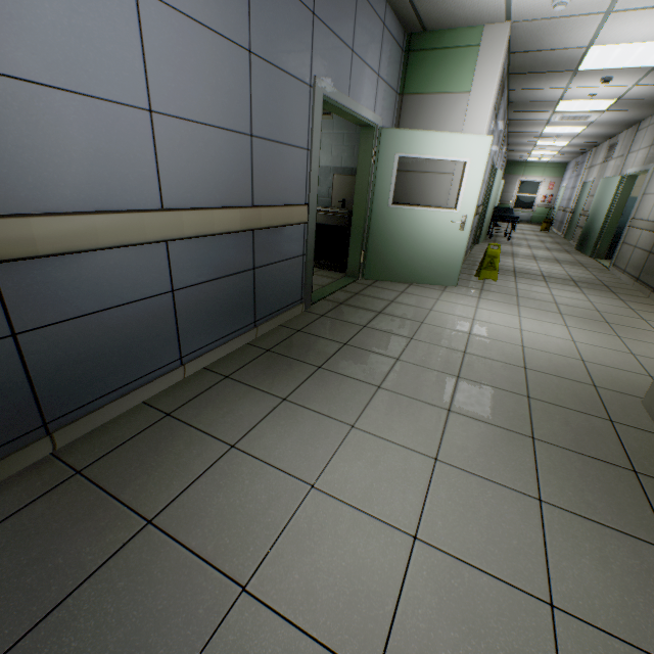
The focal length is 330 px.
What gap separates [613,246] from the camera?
8.83 m

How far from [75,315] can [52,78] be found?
1.00 metres

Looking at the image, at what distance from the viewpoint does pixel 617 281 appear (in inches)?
253

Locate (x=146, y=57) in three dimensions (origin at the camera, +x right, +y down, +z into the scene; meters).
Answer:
(-0.89, -1.33, 1.62)

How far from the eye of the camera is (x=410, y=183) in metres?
5.08

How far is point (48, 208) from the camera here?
55.8 inches

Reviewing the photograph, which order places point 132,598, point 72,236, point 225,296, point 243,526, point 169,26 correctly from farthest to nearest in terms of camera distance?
point 225,296
point 169,26
point 72,236
point 243,526
point 132,598

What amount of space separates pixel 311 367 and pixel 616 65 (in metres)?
6.65

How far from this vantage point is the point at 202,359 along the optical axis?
246 cm

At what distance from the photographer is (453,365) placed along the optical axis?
9.18 ft

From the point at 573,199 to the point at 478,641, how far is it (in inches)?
662

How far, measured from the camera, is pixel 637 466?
1.86 metres

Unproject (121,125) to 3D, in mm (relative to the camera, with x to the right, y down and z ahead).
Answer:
(-1002, -982, 1592)

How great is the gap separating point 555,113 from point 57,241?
406 inches

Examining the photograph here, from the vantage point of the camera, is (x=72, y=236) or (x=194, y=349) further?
(x=194, y=349)

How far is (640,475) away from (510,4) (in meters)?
4.77

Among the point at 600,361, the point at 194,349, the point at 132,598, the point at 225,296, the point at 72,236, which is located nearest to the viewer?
the point at 132,598

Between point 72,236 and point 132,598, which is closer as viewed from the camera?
point 132,598

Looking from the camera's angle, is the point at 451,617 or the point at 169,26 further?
the point at 169,26

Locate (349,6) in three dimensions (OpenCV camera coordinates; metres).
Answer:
(0.22, -3.03, 3.10)

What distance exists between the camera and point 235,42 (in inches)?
81.1

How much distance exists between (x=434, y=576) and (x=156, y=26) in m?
2.78

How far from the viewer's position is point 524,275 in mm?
6312
